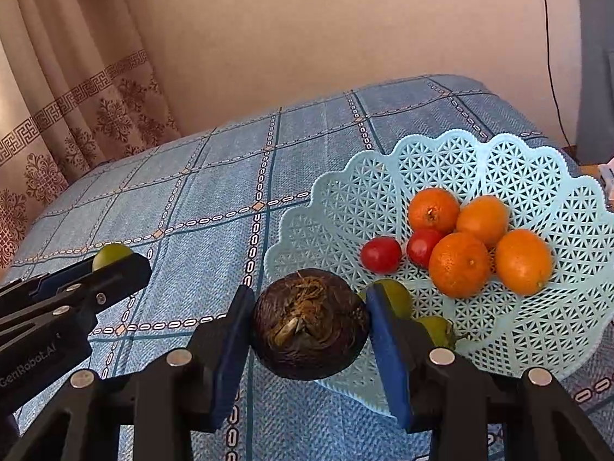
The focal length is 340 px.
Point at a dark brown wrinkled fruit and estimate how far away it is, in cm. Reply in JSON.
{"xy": [312, 324], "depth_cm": 9.9}
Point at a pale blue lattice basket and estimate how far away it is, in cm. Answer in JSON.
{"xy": [506, 333], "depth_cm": 16.3}
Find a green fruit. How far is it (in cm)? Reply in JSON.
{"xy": [108, 255], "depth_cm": 15.1}
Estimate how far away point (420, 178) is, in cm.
26.2
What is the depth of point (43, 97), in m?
0.563
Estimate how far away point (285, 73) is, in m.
1.113
